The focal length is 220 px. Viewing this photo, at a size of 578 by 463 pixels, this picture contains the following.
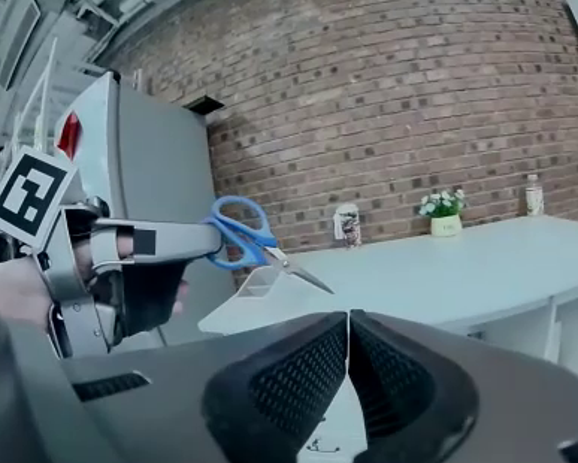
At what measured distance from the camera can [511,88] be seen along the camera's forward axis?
1.818 ft

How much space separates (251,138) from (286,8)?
726mm

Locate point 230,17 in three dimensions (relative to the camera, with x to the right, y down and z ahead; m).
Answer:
(-0.410, -1.185, 0.982)

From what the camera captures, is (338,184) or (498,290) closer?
(498,290)

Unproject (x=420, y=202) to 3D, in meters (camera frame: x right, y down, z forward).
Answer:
(0.547, -0.115, 0.834)

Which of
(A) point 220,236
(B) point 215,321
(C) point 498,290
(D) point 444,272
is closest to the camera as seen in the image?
(A) point 220,236

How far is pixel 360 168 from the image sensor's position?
2.952ft

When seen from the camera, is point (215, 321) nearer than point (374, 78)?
Yes

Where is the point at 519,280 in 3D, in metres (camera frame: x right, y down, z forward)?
(0.481, 0.126, 0.329)

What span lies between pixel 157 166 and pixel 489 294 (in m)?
1.076

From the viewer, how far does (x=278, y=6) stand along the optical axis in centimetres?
87.3

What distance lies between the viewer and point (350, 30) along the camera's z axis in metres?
0.776

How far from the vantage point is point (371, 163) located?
2.883 feet

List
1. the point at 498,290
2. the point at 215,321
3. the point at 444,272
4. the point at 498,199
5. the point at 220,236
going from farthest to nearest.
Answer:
the point at 498,199 → the point at 215,321 → the point at 444,272 → the point at 498,290 → the point at 220,236

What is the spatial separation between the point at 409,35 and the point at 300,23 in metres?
0.540

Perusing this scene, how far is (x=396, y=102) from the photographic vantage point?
78.0 centimetres

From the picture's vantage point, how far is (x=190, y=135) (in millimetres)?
978

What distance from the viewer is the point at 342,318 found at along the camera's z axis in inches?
4.04

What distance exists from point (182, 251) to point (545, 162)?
1.295 metres

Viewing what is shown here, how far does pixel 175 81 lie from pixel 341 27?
1.017 meters

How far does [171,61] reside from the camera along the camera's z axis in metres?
1.185

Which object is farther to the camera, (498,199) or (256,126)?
(256,126)

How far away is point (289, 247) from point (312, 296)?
1.716 feet
